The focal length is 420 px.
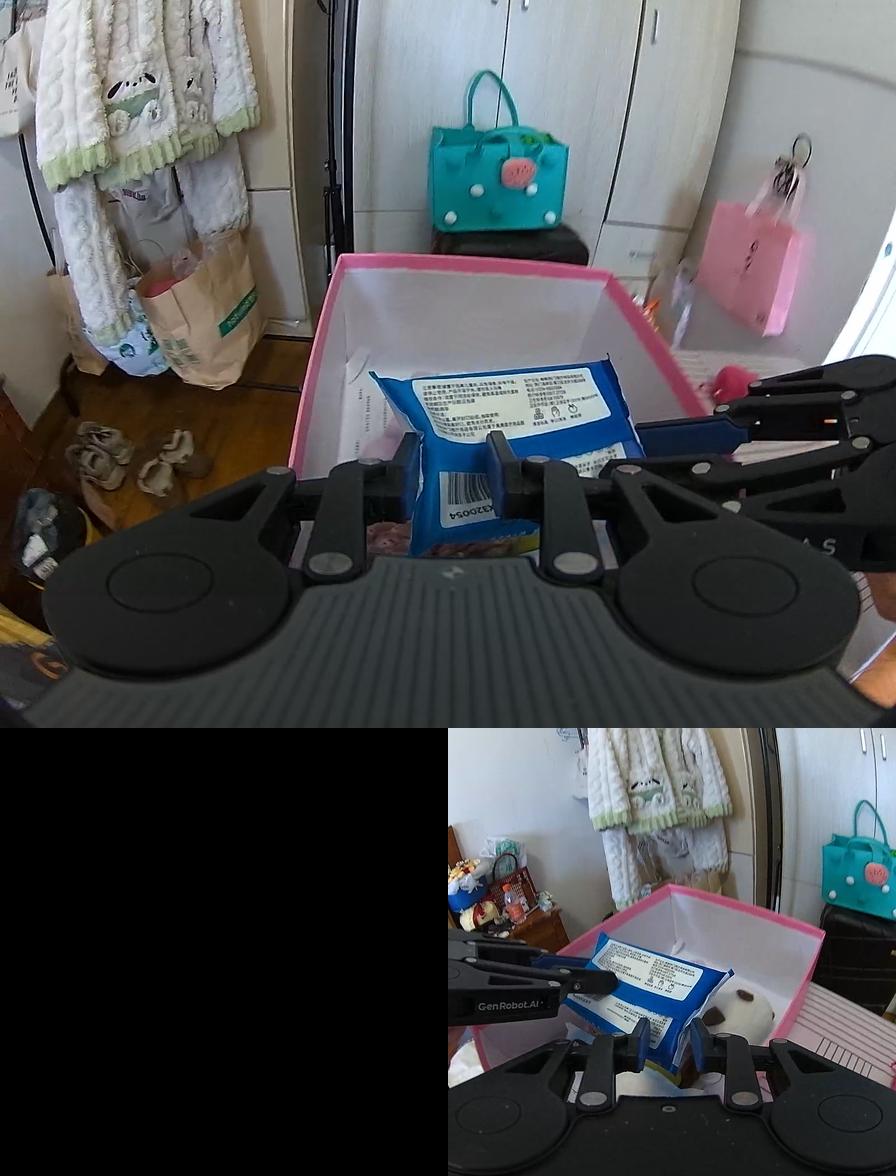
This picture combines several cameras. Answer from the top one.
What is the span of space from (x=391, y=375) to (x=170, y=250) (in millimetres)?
1153

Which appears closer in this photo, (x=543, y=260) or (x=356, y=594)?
(x=356, y=594)

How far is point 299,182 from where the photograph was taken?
106.4 cm

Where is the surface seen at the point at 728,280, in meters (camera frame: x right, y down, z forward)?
(0.736, -0.173, 0.926)

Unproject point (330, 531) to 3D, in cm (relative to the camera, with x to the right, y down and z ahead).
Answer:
(-2.2, 3.4, 7.0)

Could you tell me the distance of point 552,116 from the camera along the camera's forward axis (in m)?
0.916

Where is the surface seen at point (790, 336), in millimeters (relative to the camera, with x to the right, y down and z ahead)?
(830, -22, 773)

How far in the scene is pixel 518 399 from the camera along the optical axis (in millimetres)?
184

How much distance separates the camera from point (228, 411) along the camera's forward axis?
43.63 inches

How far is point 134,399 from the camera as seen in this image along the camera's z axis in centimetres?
107.1

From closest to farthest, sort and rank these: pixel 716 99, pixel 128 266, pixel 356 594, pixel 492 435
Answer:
1. pixel 356 594
2. pixel 492 435
3. pixel 716 99
4. pixel 128 266

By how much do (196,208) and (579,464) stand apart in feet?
3.657

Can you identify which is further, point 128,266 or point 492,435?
point 128,266

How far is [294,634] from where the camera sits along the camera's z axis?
0.043 metres

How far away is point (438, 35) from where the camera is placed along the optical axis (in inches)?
29.76

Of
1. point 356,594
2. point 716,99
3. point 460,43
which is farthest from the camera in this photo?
point 716,99

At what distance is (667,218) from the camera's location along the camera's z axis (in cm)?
113.6

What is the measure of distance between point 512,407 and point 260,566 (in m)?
0.138

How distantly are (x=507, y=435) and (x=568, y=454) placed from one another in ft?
0.095

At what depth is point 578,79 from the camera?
0.850m

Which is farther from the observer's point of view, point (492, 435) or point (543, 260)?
point (543, 260)

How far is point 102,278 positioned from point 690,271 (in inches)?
59.85

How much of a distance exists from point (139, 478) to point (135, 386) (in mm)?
424
